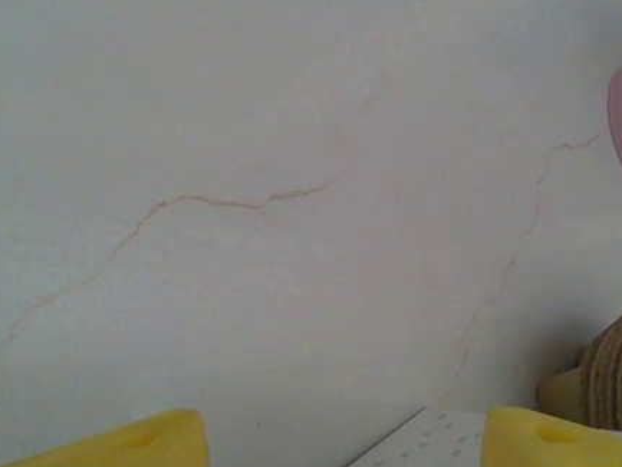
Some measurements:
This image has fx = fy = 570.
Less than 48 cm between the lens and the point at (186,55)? yes
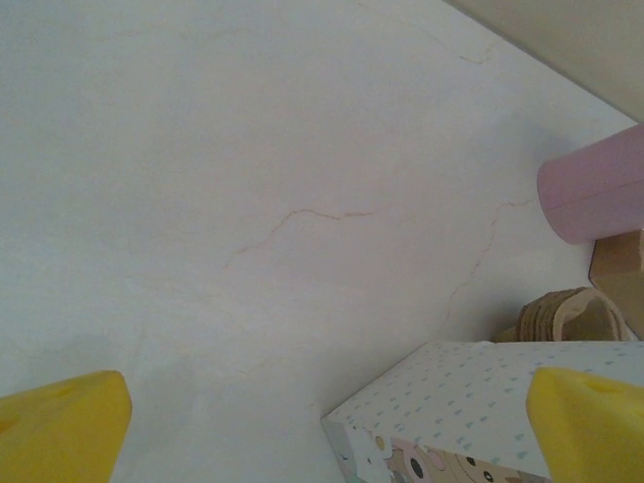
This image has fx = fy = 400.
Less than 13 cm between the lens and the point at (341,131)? no
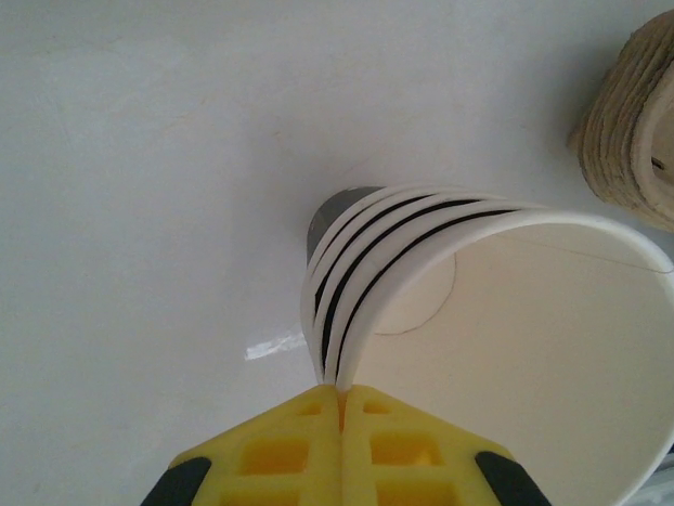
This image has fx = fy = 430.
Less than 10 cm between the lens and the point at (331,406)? yes
